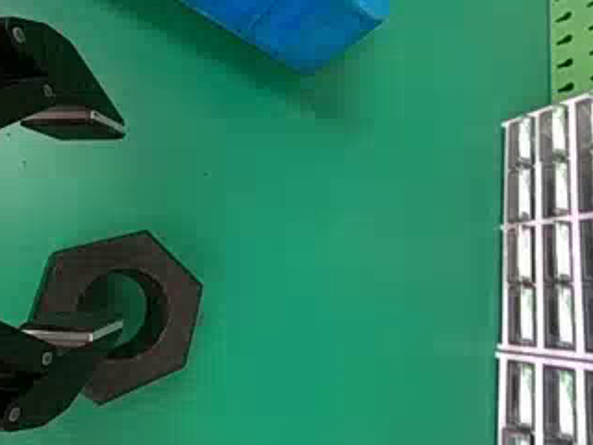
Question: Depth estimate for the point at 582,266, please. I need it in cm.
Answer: 46 cm

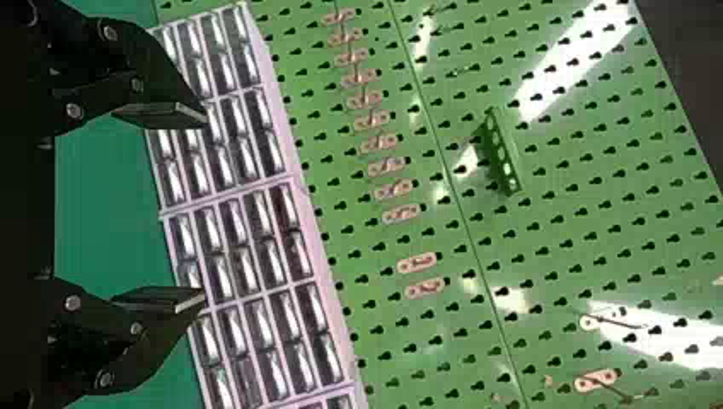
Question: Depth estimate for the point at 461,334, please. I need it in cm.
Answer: 71 cm

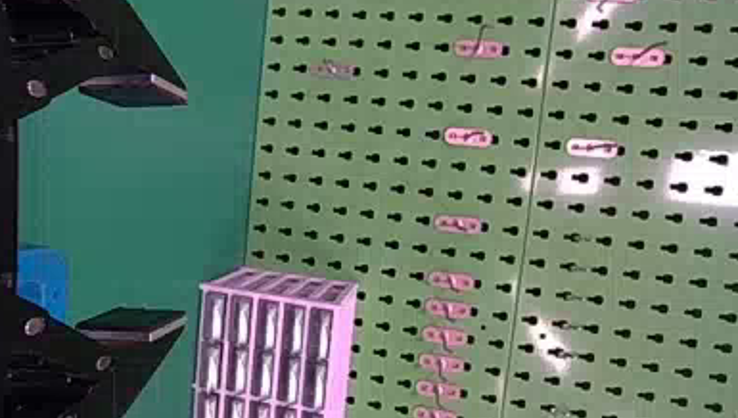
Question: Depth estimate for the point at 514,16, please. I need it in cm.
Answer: 69 cm

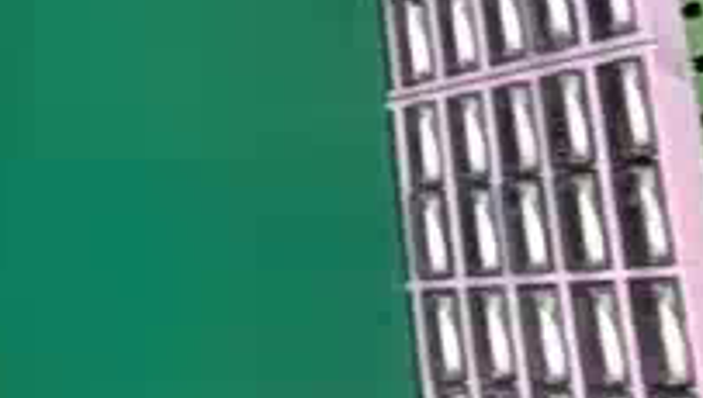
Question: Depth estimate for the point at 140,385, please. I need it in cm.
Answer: 41 cm

